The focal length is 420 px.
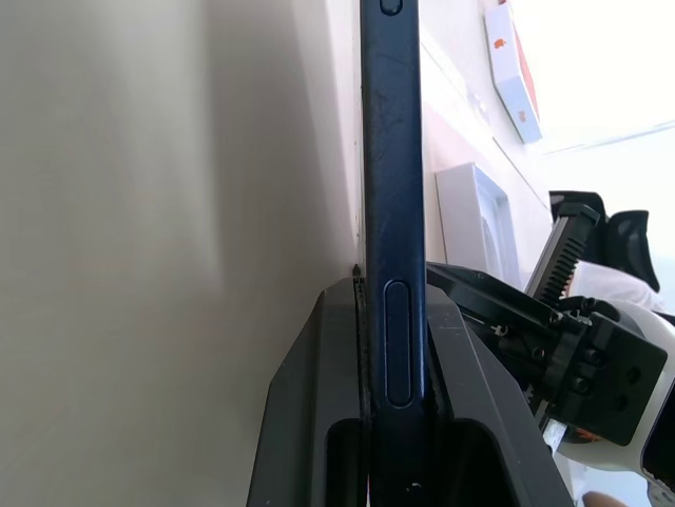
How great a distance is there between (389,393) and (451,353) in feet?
0.05

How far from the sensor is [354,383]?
63 mm

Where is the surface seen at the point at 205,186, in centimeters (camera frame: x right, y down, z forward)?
(-3.0, -1.6, 9.4)

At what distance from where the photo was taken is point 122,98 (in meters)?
0.08

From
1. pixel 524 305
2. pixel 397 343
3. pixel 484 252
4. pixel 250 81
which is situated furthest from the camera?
pixel 484 252

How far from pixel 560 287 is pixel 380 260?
12.8 centimetres

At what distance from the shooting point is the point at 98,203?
75 millimetres

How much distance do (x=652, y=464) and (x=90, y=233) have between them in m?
0.18

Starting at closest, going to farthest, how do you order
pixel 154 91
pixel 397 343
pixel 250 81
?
pixel 397 343, pixel 154 91, pixel 250 81

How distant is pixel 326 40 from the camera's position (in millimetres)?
149

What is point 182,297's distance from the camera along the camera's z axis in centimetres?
8.5

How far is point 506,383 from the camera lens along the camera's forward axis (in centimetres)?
6.5

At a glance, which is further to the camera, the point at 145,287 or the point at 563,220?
the point at 563,220

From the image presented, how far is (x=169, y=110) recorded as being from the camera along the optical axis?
0.09 metres

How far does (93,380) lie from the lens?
7.2 cm

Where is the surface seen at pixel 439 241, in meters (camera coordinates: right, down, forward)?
(0.055, -0.009, 0.229)

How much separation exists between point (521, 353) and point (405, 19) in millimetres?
120

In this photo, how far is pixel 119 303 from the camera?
76mm

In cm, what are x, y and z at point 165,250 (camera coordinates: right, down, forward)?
(-3.5, -0.1, 8.4)

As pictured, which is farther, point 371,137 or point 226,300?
point 226,300

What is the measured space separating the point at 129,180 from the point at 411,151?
2.14 inches
